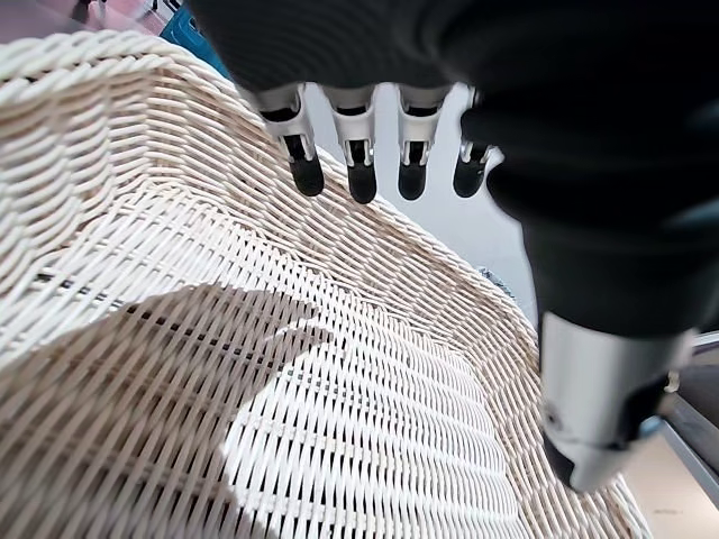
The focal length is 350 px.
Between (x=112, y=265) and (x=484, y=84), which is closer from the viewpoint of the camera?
(x=484, y=84)

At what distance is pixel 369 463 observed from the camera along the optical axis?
0.172 metres

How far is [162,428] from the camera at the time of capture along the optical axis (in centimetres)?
12.2

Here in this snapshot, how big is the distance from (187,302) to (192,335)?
0.018m

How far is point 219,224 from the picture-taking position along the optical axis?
0.201m

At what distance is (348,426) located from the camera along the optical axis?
0.179m

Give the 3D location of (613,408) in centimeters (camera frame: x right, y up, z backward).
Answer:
(4.7, -2.3, -6.7)

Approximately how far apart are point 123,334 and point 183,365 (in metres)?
0.025

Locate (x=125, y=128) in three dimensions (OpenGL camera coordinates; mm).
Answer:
(-111, 74, -161)

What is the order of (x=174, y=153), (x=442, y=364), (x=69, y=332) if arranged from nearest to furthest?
1. (x=69, y=332)
2. (x=174, y=153)
3. (x=442, y=364)

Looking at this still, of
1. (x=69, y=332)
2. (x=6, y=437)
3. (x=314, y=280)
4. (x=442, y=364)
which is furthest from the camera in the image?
(x=442, y=364)

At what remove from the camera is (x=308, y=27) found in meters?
0.063

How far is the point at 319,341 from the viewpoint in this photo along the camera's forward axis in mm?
201

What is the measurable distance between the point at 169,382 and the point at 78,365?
29mm

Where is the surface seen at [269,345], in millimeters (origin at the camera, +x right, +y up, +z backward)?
(-49, -28, -175)

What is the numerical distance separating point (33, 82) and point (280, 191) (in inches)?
4.83

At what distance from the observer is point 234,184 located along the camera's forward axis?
0.688 ft

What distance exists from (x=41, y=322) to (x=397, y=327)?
0.659 feet

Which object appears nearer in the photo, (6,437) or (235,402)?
(6,437)

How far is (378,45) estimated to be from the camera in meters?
0.064

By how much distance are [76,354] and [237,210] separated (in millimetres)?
121

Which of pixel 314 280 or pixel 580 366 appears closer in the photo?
pixel 580 366

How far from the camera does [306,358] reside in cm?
18.6
